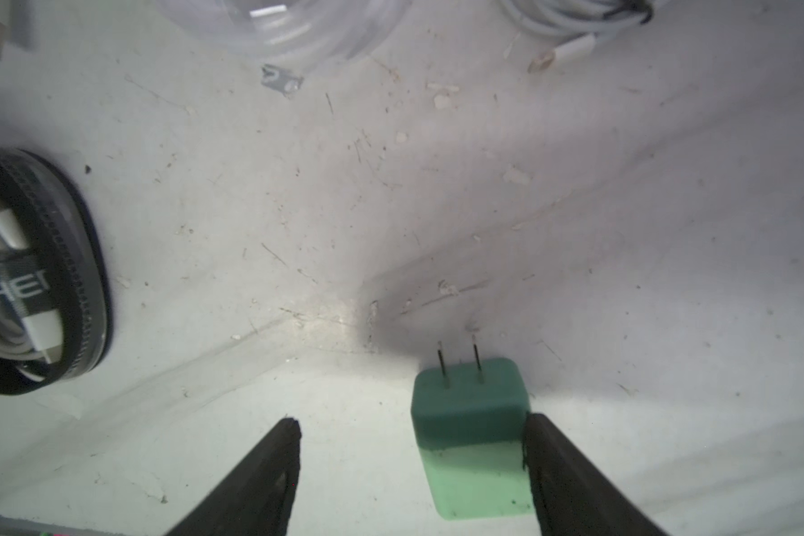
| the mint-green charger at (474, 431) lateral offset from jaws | 2.1 centimeters to the right |
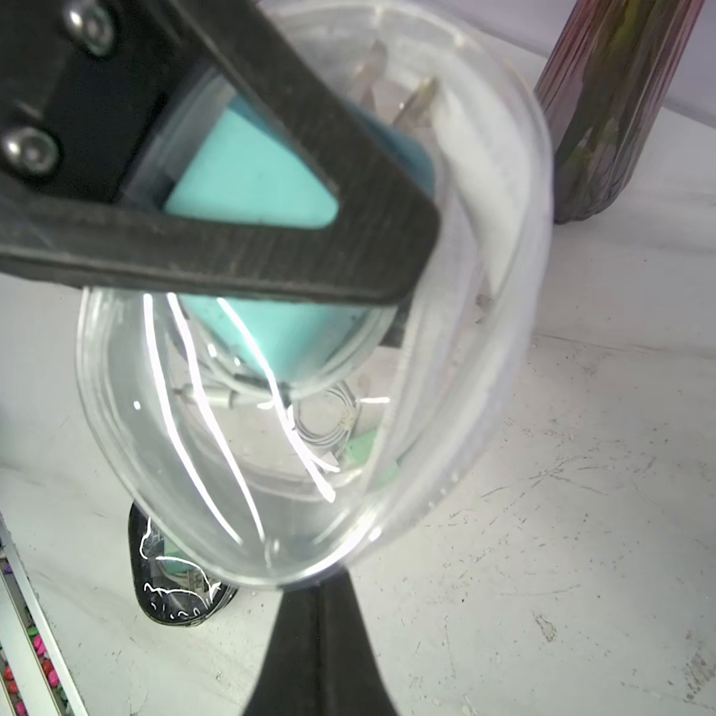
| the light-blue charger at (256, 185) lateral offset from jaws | 1.0 centimeters to the left |
